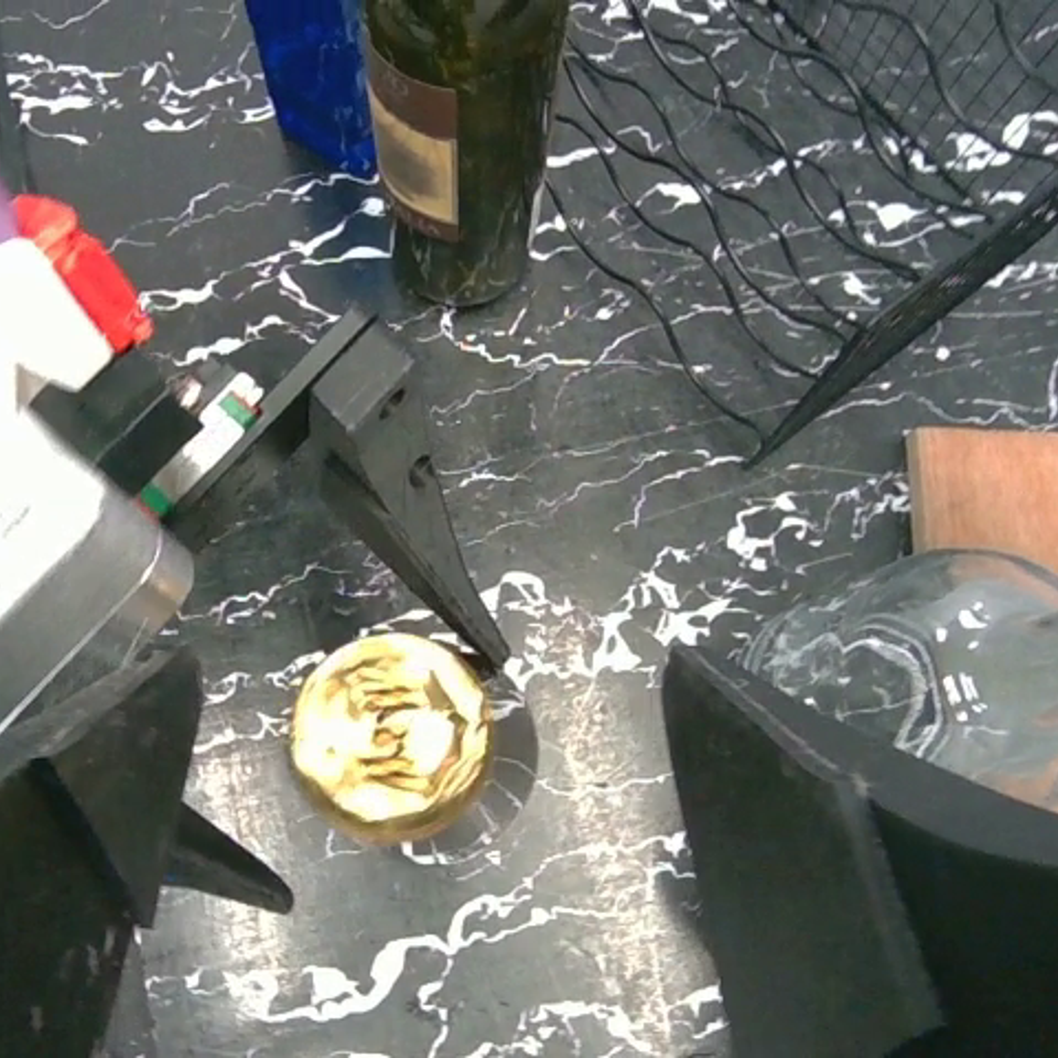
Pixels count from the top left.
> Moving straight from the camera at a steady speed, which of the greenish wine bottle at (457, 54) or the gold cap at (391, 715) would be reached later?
the greenish wine bottle
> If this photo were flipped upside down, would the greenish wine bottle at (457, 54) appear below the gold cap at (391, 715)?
yes
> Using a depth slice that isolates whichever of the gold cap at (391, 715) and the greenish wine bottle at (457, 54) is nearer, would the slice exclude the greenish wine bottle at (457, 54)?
yes
